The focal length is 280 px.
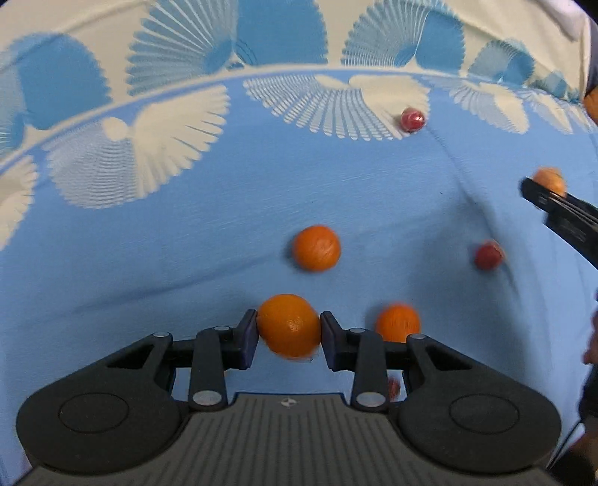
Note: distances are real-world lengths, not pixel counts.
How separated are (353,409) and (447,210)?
26.4cm

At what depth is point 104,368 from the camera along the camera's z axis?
0.203 feet

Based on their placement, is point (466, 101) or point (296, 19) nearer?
point (296, 19)

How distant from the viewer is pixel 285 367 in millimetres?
198

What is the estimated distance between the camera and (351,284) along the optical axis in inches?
8.89

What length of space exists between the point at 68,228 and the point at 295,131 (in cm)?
28.7

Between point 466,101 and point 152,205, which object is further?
point 466,101

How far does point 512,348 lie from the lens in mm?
196

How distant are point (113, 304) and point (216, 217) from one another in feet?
0.421

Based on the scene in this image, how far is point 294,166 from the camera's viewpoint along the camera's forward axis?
0.906ft

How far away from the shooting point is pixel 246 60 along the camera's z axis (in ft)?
1.002

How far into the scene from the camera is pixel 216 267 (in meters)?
0.230

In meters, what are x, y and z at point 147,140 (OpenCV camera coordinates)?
(-0.174, -0.131, 0.286)

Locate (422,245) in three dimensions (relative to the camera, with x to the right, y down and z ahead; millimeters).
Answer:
(124, -4, 242)

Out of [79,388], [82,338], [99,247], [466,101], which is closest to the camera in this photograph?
[79,388]

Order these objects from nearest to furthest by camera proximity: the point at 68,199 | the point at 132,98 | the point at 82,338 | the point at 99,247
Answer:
the point at 82,338, the point at 99,247, the point at 68,199, the point at 132,98

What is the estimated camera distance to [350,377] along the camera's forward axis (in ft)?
0.639

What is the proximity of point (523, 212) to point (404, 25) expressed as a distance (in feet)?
1.087

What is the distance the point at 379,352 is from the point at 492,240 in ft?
0.839

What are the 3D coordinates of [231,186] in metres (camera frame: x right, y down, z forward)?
(-0.059, -0.062, 0.264)

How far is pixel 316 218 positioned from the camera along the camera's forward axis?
0.251m

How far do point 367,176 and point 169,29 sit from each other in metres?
0.299

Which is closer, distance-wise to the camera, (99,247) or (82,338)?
(82,338)
